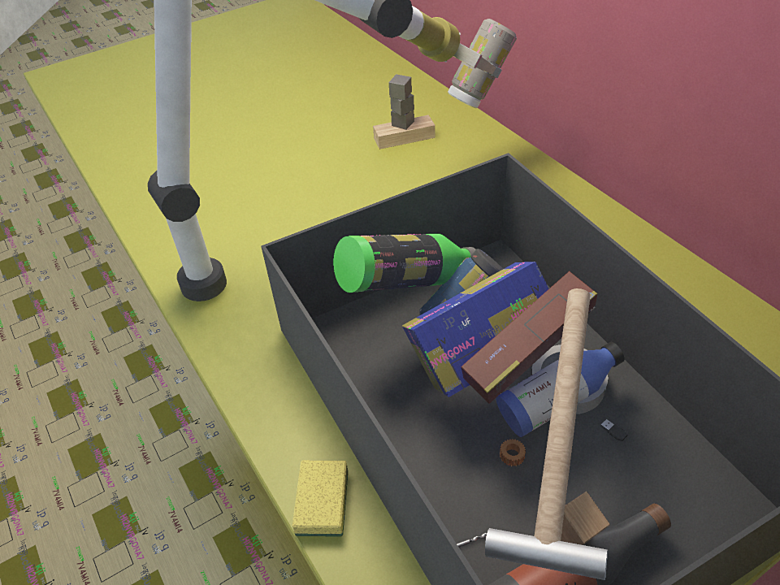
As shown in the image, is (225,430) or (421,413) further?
(225,430)

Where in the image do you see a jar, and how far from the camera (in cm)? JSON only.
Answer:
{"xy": [491, 49], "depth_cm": 113.2}

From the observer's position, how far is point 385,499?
2.715 ft

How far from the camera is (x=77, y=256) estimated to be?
2507mm

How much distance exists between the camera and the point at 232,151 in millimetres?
1402

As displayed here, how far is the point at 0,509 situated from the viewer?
5.968 ft

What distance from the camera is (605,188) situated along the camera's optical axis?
4.417ft

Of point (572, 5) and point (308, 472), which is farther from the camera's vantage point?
point (572, 5)

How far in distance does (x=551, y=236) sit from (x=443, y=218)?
163mm

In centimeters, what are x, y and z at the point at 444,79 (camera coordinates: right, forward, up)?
(13.0, 165.8, 50.4)

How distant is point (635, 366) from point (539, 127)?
64.7cm

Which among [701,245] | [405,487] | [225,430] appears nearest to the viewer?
[405,487]

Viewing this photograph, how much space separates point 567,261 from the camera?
1.02 metres

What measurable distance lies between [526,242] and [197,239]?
50.3 cm

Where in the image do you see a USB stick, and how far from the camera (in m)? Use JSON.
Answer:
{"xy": [614, 430], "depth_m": 0.895}

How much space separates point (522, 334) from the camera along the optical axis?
0.81 m

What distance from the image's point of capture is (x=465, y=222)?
1101mm

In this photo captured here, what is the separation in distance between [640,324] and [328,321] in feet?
1.46

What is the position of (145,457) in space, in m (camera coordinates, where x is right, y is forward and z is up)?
(-0.665, 1.906, -0.449)
